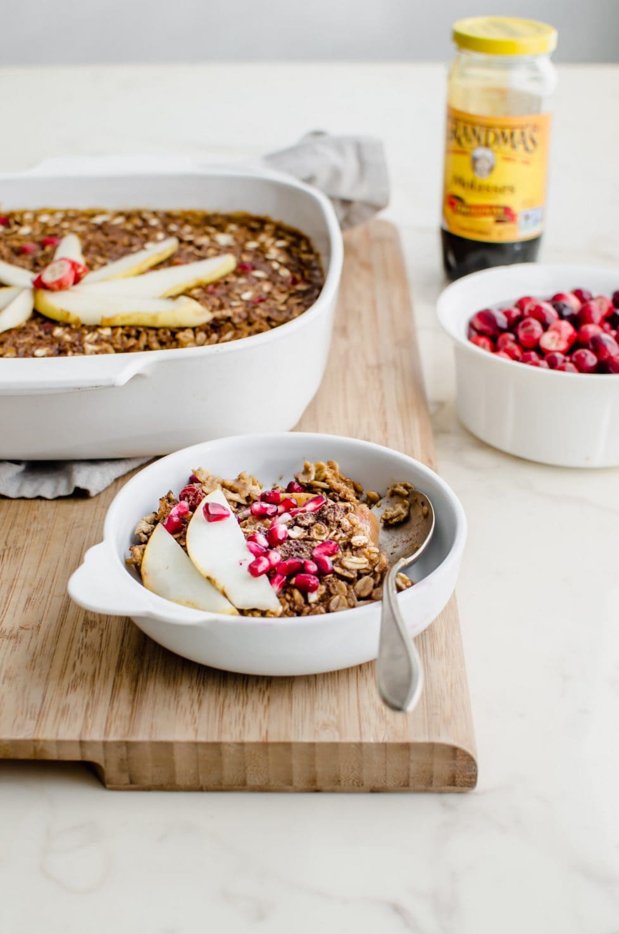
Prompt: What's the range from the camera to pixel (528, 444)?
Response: From the viewpoint of this photo, pixel (528, 444) is 32.8 inches away.

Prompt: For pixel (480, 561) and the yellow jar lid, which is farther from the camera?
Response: Checking pixel (480, 561) against the yellow jar lid, the farther from the camera turns out to be the yellow jar lid.

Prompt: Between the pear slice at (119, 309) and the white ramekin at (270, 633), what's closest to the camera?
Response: For the pear slice at (119, 309) versus the white ramekin at (270, 633), closer to the camera is the white ramekin.

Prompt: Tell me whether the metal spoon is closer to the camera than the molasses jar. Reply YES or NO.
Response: YES

